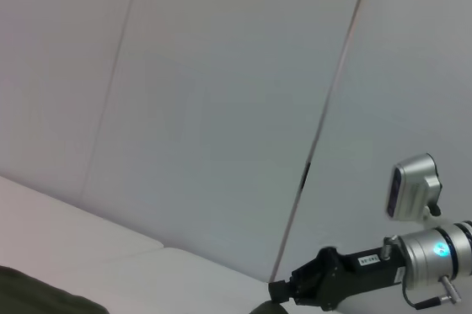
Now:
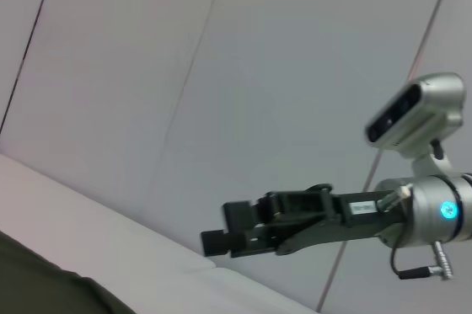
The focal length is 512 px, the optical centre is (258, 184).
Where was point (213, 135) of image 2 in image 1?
[151, 111]
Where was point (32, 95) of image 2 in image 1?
out of view
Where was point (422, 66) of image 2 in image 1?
[358, 28]
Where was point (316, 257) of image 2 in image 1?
[265, 229]
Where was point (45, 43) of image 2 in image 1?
out of view
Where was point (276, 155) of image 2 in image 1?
[217, 128]
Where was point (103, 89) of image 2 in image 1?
[28, 69]
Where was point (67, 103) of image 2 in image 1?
out of view
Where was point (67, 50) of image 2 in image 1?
out of view
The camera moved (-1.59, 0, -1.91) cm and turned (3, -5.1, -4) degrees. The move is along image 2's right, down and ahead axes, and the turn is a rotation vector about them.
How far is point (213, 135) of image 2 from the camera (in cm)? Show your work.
Same point in image 1: (151, 111)
Lens distortion: small
With the camera's turn undone = (151, 111) rotated by (-3, 5.1, 4) degrees = (203, 133)
Disparity in x = 203 - 213 = -10 px
Pixels from centre = 203 - 258 = -55 px
Depth = (focal length × move right - pixels from centre × move ahead) / disparity = (512 × (-1.59) - (-55) × (-1.91)) / (-10) = (-814.08 - 105.05) / (-10) = -919.13 / (-10) = 91.9 cm
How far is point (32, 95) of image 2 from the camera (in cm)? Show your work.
Same point in image 1: out of view, so can't triangulate
Depth by eye ≈ 107.3 cm
